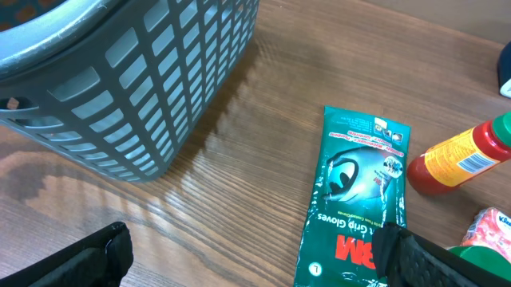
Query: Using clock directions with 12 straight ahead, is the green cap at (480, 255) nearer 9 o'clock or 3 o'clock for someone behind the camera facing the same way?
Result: 3 o'clock
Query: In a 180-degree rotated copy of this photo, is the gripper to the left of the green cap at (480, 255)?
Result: No
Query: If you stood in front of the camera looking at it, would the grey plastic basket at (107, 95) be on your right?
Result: Yes
